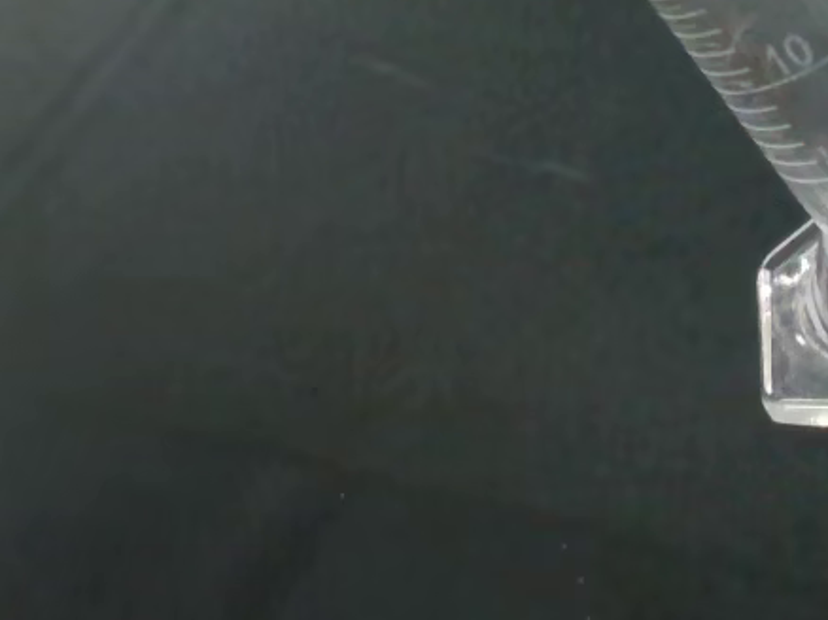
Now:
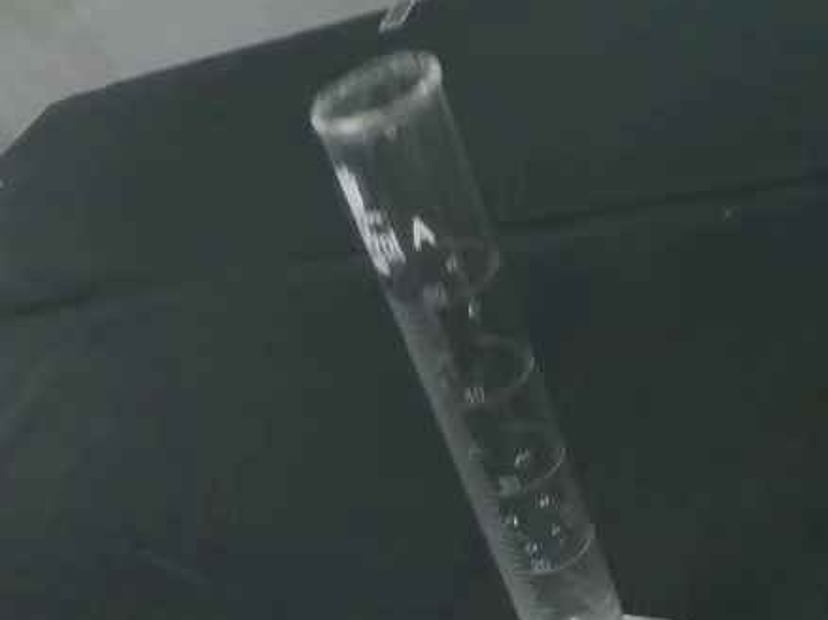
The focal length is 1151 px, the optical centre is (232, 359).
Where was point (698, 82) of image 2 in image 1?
out of view
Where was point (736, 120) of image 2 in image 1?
out of view
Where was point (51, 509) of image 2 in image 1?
[257, 20]
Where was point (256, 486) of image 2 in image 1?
out of view
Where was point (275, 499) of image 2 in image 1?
out of view
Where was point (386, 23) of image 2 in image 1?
out of view
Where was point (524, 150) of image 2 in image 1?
out of view
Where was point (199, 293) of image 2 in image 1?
out of view
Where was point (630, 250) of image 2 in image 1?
out of view
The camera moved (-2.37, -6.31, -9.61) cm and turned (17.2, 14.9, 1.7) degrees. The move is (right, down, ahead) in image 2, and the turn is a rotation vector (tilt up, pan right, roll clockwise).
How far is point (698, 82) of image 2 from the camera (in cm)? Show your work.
In image 1: out of view, so can't triangulate
Depth ≈ 60.2 cm
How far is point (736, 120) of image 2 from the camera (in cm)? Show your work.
In image 1: out of view, so can't triangulate
Depth ≈ 55.9 cm
